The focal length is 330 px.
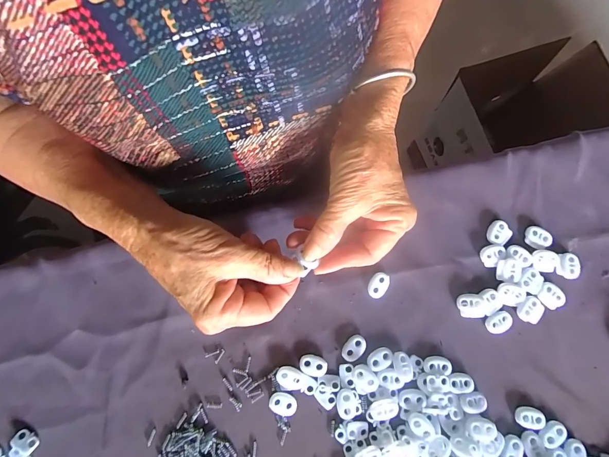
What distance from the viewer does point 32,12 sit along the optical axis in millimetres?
138

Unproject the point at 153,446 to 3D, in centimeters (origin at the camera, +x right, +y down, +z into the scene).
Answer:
(-11.8, 17.1, 25.5)

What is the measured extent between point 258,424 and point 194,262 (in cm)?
15.0

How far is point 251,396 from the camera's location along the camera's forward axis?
26.5 centimetres

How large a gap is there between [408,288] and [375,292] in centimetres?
3.0

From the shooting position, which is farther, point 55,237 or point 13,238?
point 55,237

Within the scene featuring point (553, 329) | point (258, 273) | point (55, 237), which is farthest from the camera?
point (55, 237)

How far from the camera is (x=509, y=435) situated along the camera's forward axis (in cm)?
25.9

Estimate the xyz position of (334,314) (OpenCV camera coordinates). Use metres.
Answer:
(0.026, 0.075, 0.282)

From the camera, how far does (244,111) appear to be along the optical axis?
23.3cm

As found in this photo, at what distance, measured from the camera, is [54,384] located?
265 millimetres

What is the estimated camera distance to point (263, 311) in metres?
0.227

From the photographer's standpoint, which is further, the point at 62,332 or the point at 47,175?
the point at 62,332

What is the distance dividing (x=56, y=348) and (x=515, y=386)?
382mm

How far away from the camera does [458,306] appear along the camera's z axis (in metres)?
0.281

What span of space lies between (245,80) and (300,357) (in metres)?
0.215

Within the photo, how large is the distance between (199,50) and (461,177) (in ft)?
0.804

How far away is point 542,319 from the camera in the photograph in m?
0.280

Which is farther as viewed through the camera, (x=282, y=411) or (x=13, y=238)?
(x=13, y=238)

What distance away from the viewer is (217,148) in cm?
25.5

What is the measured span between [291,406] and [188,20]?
0.271 m

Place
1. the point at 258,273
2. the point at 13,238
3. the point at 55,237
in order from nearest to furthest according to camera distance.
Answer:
1. the point at 258,273
2. the point at 13,238
3. the point at 55,237

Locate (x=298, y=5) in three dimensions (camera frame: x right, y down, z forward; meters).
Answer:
(-0.003, -0.118, 0.173)
